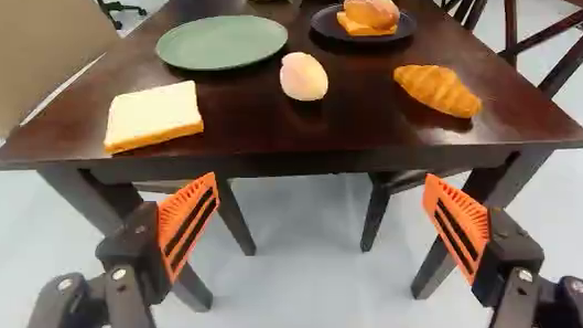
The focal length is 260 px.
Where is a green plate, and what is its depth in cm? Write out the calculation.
Location: (219, 42)
Edges: (155, 46), (286, 40)
Size in pixels = √((286 - 155)² + (46 - 40)²) = 131 px
True size ≈ 24.8 cm
Depth = focal length × true size / size in pixels = 260 × 24.8 / 131 = 49.2 cm
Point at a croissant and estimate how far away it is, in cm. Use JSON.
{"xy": [439, 91], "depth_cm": 36.8}
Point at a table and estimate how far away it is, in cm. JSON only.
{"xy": [360, 123], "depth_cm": 36.3}
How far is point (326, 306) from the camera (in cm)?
78.8
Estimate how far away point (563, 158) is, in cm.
129.4
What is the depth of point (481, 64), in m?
0.489
